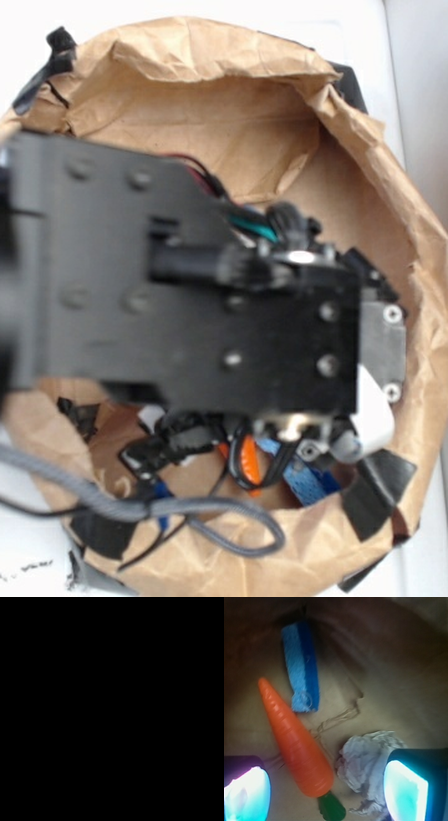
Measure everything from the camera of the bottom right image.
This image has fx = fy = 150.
How far apart are the carrot at (297, 742) and the crumpled white paper ball at (368, 767) in real space, point to point?
approx. 5.2 cm
Of the two, pixel (307, 741) and pixel (428, 745), which is closest to the camera?
pixel (307, 741)
What's the camera's distance to pixel (445, 691)?
approx. 11.7 cm
What's the straight distance from pixel (307, 741) over to pixel (382, 789)?
approx. 6.2 cm
